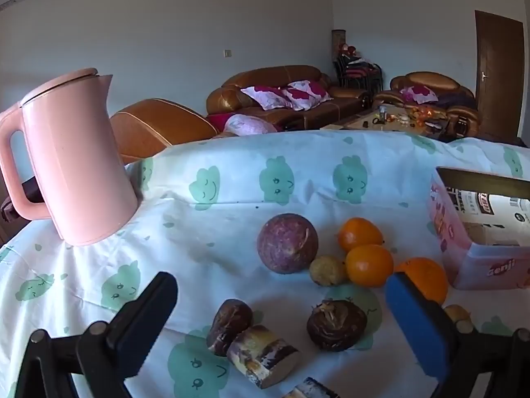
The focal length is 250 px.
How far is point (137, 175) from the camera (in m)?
0.359
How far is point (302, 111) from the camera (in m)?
2.397
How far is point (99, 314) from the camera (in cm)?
16.5
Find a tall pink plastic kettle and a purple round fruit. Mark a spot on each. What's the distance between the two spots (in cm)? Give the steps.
Tall pink plastic kettle: at (83, 198), depth ≈ 24.4 cm
Purple round fruit: at (286, 243), depth ≈ 18.6 cm
Difference across the image ≈ 25.4 cm
Depth difference = 24.4 - 18.6 = 5.8 cm
Distance = √(difference across the image² + depth difference²) = √(25.4² + 5.8²) = 26.1 cm
